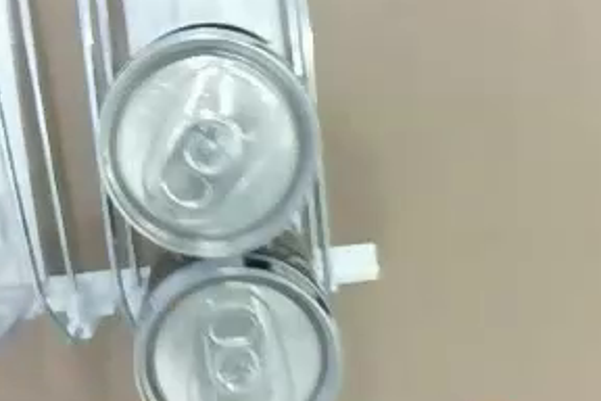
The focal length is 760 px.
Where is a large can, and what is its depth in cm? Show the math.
Position in the image: (209, 126)
Edge pixels: (129, 65), (289, 224)
Size in the image = √((289 − 129)² + (224 − 65)²) = 226 px
Physical size ≈ 5.5 cm
Depth = focal length × physical size / size in the image = 760 × 5.5 / 226 = 18.5 cm
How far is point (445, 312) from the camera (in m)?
0.35
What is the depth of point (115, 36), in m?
0.32
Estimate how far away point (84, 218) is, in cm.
33.5
